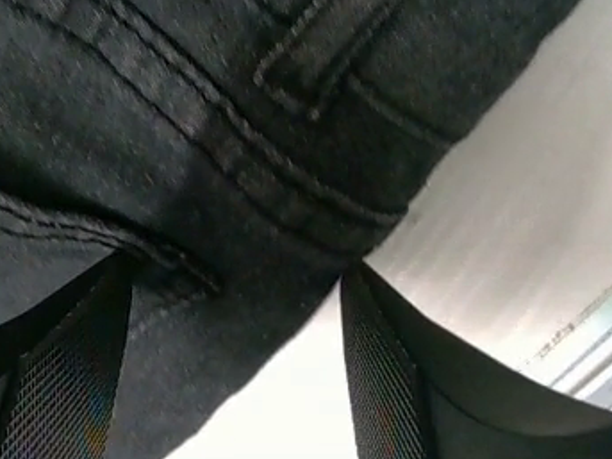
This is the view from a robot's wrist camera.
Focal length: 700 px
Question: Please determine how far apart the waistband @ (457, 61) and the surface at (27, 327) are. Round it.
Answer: Estimated: 3 in.

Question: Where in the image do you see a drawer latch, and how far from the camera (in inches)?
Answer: I can't answer that: there isn't a drawer latch in the photo.

